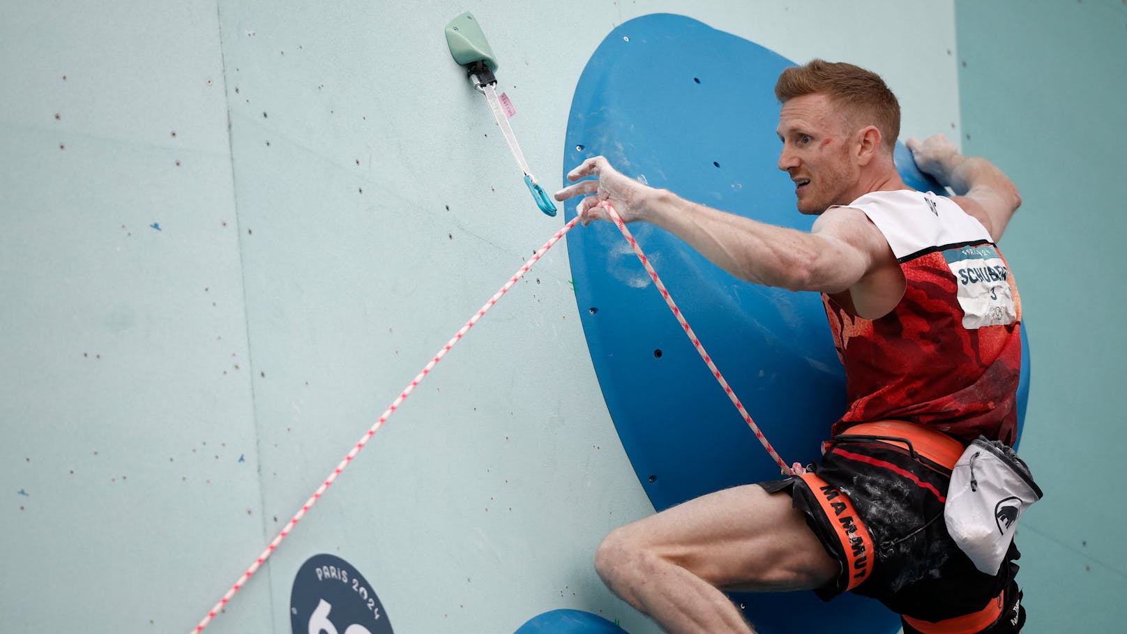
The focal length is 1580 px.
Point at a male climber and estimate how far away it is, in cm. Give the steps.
Pixel: (889, 358)
Edges: (826, 597), (876, 78)
Size in the image = √((876 - 826)² + (597 - 78)²) = 521 px
True size ≈ 92.4 cm
Depth = focal length · true size / size in the image = 1580 · 92.4 / 521 = 280.2 cm
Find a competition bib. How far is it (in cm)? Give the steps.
Pixel: (982, 286)
Edges: (966, 247), (997, 325)
Size in the image = √((997 - 966)² + (325 - 247)²) = 84 px
True size ≈ 15.1 cm
Depth = focal length · true size / size in the image = 1580 · 15.1 / 84 = 284.0 cm
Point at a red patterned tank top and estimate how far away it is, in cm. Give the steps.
Pixel: (934, 325)
Edges: (925, 194), (943, 431)
Size in the image = √((943 - 925)² + (431 - 194)²) = 238 px
True size ≈ 42.6 cm
Depth = focal length · true size / size in the image = 1580 · 42.6 / 238 = 282.8 cm
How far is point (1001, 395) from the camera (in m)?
2.875
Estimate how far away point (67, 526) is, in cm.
227.5
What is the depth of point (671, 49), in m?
3.373
